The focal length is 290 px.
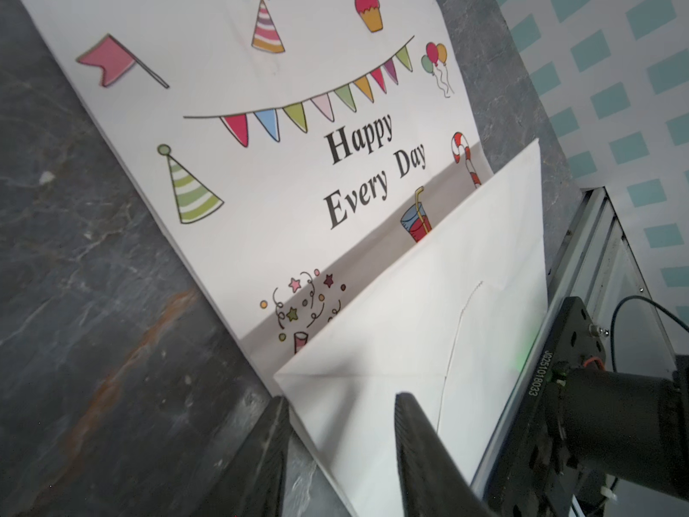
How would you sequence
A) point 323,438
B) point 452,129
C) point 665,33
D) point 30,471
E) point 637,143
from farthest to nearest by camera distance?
point 637,143 → point 665,33 → point 452,129 → point 323,438 → point 30,471

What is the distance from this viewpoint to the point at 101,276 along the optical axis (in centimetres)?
9.5

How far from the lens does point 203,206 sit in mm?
113

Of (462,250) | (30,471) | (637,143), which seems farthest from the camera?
(637,143)

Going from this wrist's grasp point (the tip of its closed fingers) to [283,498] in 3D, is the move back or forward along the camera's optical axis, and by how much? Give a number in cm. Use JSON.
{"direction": "back", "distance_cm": 3.4}

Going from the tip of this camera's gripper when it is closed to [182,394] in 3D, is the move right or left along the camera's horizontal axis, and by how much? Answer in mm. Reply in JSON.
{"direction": "left", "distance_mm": 56}

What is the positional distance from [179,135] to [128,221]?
3.6 centimetres

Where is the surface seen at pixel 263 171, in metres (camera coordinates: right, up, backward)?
(-0.036, 0.036, -0.126)

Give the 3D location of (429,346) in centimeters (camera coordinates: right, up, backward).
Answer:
(4.5, -4.4, -15.7)

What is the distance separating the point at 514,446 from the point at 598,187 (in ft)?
1.235

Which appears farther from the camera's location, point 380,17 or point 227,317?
point 380,17

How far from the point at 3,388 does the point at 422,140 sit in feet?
0.702

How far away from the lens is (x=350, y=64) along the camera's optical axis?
0.529ft

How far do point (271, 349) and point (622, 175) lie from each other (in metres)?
0.484

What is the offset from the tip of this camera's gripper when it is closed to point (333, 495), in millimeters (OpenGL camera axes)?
(-3, -50, -34)

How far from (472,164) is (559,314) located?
150 millimetres

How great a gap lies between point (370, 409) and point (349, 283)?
0.056m

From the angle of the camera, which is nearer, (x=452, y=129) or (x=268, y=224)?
(x=268, y=224)

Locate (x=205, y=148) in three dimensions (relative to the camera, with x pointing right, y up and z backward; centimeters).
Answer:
(-5.6, 4.2, -11.4)

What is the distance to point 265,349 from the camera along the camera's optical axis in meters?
0.120

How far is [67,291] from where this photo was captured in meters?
0.090

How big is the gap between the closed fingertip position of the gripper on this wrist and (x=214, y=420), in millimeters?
48

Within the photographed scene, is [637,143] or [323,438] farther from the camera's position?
[637,143]

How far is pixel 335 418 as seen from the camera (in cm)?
12.8

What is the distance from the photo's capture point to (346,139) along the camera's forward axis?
0.153m

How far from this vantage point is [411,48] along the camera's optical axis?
0.198m

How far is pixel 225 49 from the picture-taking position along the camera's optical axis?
122mm
